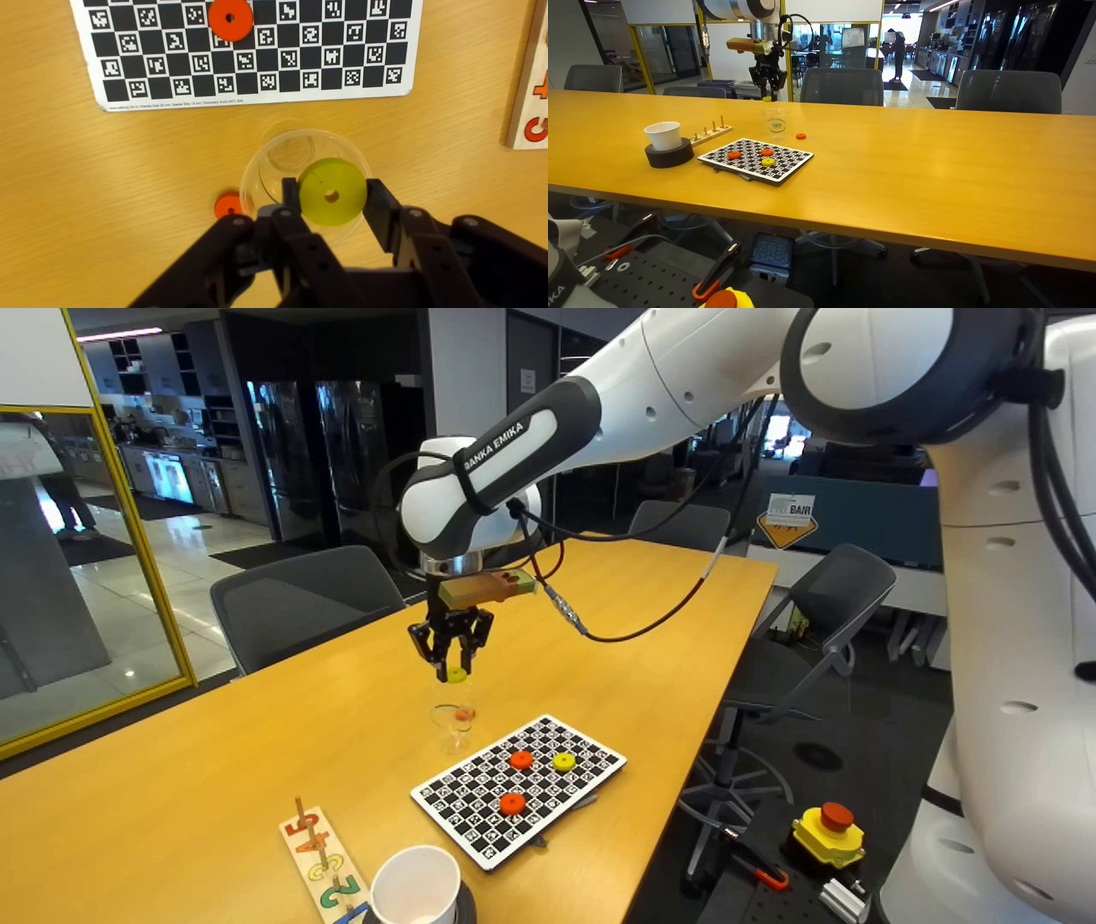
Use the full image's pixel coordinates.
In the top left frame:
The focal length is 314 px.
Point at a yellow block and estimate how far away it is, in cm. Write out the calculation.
Location: (335, 179)
Endpoints: (329, 158), (336, 226)
Span in the image = sqrt((336 - 329)**2 + (226 - 158)**2) = 68 px
Real span ~ 3.8 cm
Distance from the camera = focal length * real span / span in the image = 314 * 3.8 / 68 = 17.5 cm
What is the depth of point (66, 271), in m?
0.355
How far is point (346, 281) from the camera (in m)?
0.080
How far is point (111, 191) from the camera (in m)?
0.328
